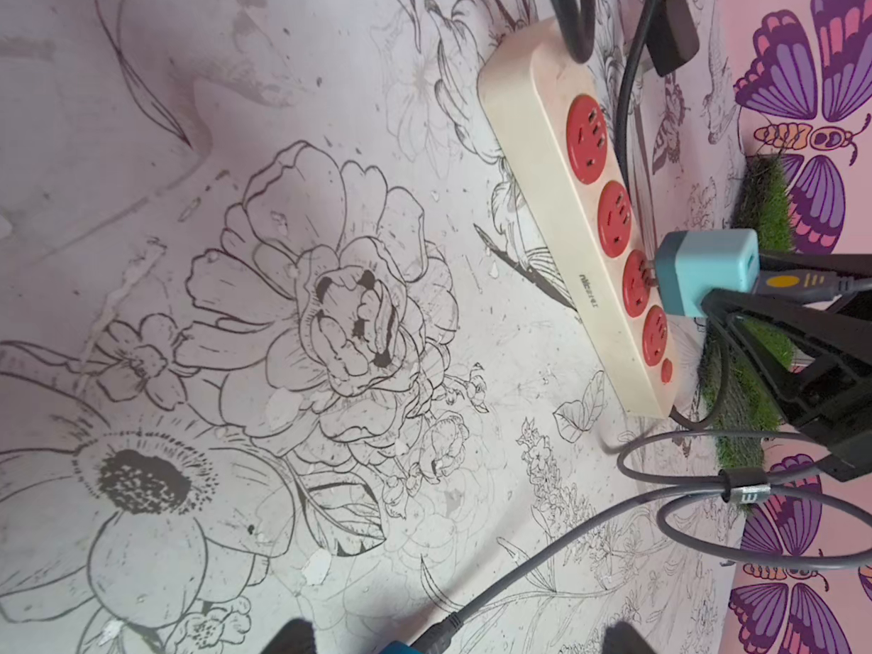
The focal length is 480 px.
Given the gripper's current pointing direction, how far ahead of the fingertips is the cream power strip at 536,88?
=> Approx. 16cm
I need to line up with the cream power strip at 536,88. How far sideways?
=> Right by 3cm
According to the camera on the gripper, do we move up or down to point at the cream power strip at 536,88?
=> Up
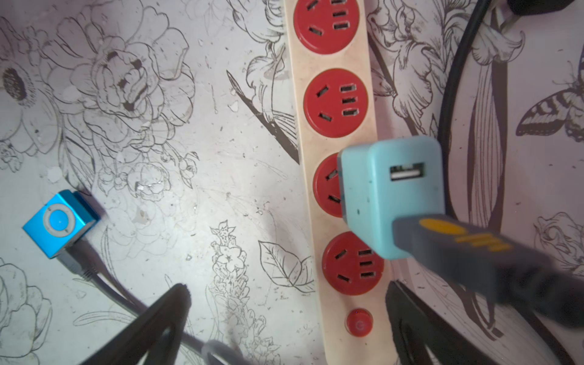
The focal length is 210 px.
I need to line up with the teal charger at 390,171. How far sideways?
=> Right by 3cm
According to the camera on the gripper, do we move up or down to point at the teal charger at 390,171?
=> Up
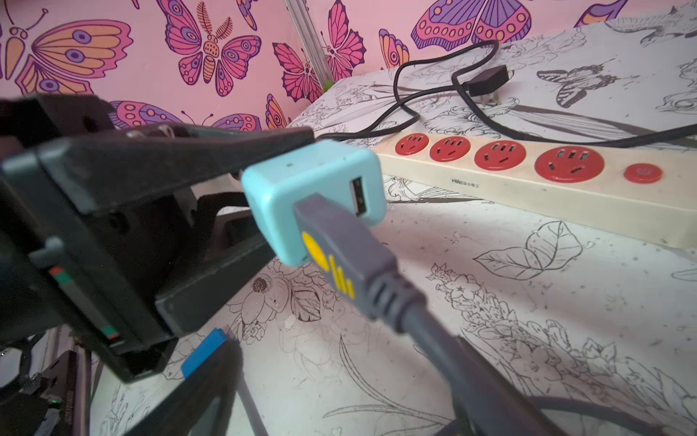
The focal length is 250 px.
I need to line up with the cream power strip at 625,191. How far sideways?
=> Right by 17cm
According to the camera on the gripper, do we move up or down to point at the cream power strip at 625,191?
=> Up
